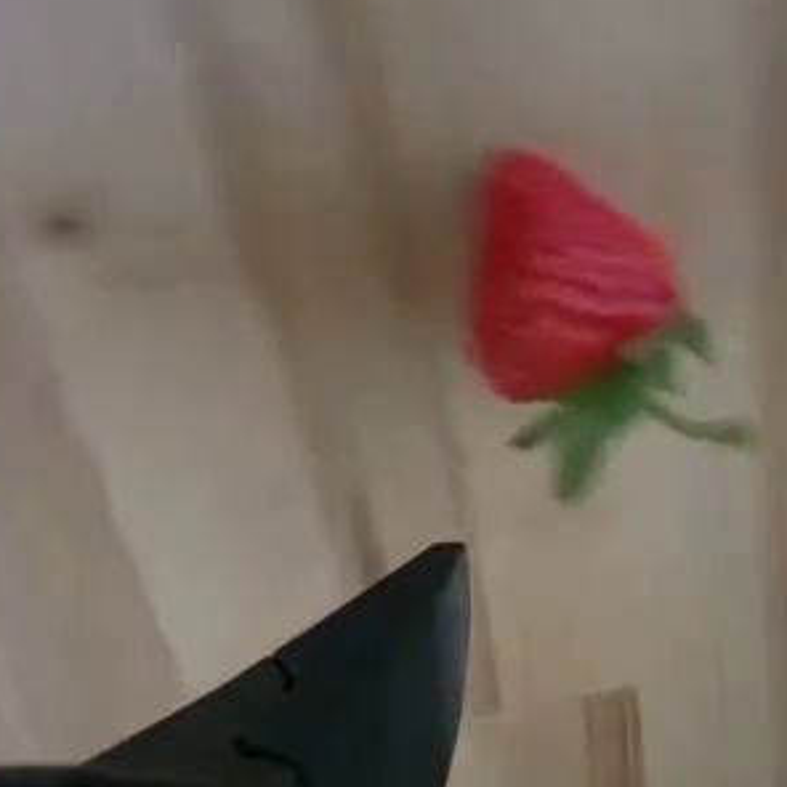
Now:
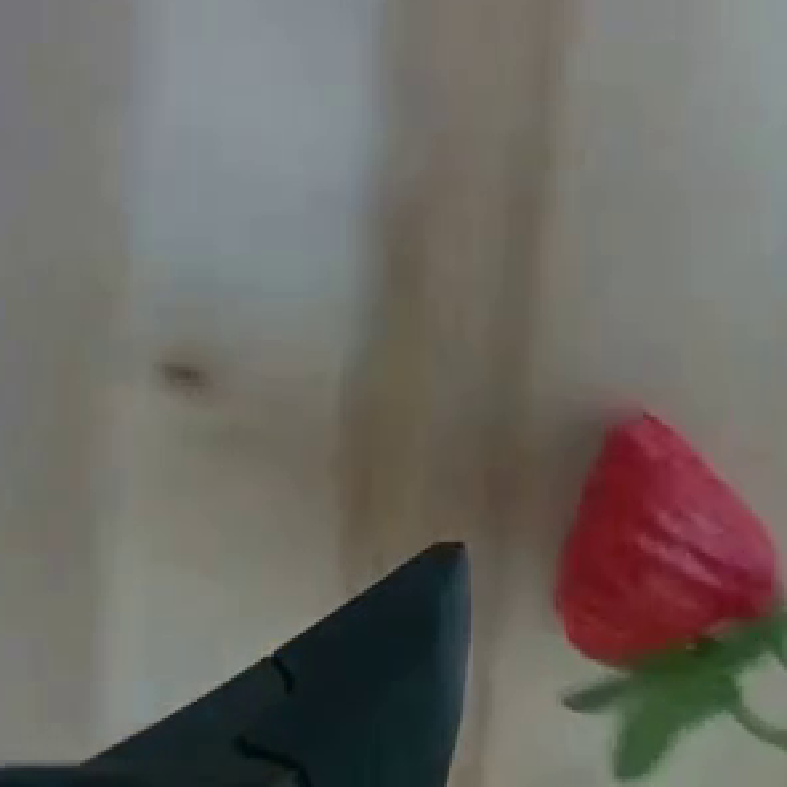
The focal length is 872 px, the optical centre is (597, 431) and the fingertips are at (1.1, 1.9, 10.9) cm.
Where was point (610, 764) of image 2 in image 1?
[555, 488]
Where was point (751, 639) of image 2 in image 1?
[661, 346]
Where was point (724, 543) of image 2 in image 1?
[615, 273]
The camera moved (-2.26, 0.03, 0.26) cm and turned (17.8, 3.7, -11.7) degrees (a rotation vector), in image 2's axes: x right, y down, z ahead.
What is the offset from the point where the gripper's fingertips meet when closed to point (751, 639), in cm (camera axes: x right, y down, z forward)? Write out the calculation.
In image 1: (661, 346)
Lens distortion: small
Without the rotation = (661, 346) rotated by (-17.8, -3.7, 11.7) degrees = (593, 627)
Shift in x = 593 - 751 = -158 px
Pixels from centre = 593 - 597 = -4 px
Depth = (focal length × move right - pixels from centre × move ahead) / shift = (872 × (-2.26) - (-4) × 0.26) / (-158) = (-1970.72 - (-1.04)) / (-158) = -1969.68 / (-158) = 12.5 cm
Right of the camera = (x - centre x) × depth / focal length = (751 - 597) × 12.5 / 872 = 2.2 cm
Down from the camera = (y - centre y) × depth / focal length = (639 - 431) × 12.5 / 872 = 3.0 cm
Offset = (right, down, depth) - fingertips = (2.2, 3.0, 12.5) - (1.1, 1.9, 10.9) = (1.1, 1.1, 1.6) cm
Between the fingers? maybe
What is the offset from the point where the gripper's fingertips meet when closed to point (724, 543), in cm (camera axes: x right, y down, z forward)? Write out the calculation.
In image 1: (615, 273)
Lens distortion: small
Without the rotation = (615, 273) rotated by (-17.8, -3.7, 11.7) degrees = (562, 546)
Shift in x = 562 - 724 = -162 px
Pixels from centre = 562 - 597 = -35 px
Depth = (focal length × move right - pixels from centre × move ahead) / shift = (872 × (-2.26) - (-35) × 0.26) / (-162) = (-1970.72 - (-9.1)) / (-162) = -1961.62 / (-162) = 12.1 cm
Right of the camera = (x - centre x) × depth / focal length = (724 - 597) × 12.1 / 872 = 1.8 cm
Down from the camera = (y - centre y) × depth / focal length = (543 - 431) × 12.1 / 872 = 1.6 cm
Offset = (right, down, depth) - fingertips = (1.8, 1.6, 12.1) - (1.1, 1.9, 10.9) = (0.7, -0.3, 1.2) cm
Between the fingers? maybe
